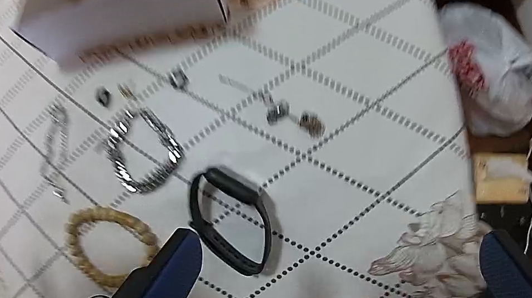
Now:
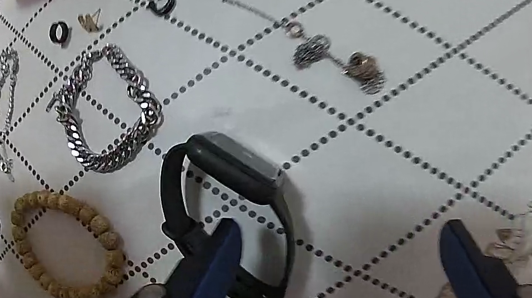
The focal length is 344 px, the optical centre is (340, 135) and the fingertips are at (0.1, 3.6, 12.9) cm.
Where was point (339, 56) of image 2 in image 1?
[295, 115]
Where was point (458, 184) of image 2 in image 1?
[376, 193]
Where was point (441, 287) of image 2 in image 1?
[371, 263]
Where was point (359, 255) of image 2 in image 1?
[313, 241]
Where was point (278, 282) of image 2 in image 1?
[260, 260]
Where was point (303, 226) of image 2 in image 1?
[276, 223]
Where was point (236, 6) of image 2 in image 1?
[227, 82]
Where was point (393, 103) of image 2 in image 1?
[331, 142]
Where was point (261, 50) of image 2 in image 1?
[245, 111]
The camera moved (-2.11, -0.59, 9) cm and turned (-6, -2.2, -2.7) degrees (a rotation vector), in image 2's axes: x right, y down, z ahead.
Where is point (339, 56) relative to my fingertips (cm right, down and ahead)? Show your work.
Same point in image 1: (295, 115)
Lens distortion: small
Corrected for the turn = (295, 115) rotated by (6, 2.2, 2.7) degrees = (310, 77)
Parallax in x = 310 - 339 = -29 px
Pixels from centre = 310 - 340 = -30 px
Depth = (focal length * move right - pixels from centre * move ahead) / parallax = (344 * (-2.11) - (-30) * 9) / (-29) = (-725.84 - (-270)) / (-29) = -455.84 / (-29) = 15.7 cm
Right of the camera = (x - centre x) * depth / focal length = (339 - 340) * 15.7 / 344 = 0.0 cm
Down from the camera = (y - centre y) * depth / focal length = (56 - 135) * 15.7 / 344 = -3.6 cm
From the fingertips = (right, down, depth) - fingertips = (0.0, -3.6, 15.7) - (0.1, 3.6, 12.9) = (-0.1, -7.2, 2.8) cm
Would the fingertips close on that exact spot? no
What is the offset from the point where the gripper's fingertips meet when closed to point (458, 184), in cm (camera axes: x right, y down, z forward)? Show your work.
Same point in image 1: (376, 193)
Lens distortion: too large to triangulate
Depth ~ 15.3 cm
Right of the camera ~ 5.5 cm
Down from the camera ~ 2.3 cm
From the fingertips = (right, down, depth) - fingertips = (5.5, 2.3, 15.3) - (0.1, 3.6, 12.9) = (5.4, -1.3, 2.4) cm
Would the fingertips close on that exact spot? no
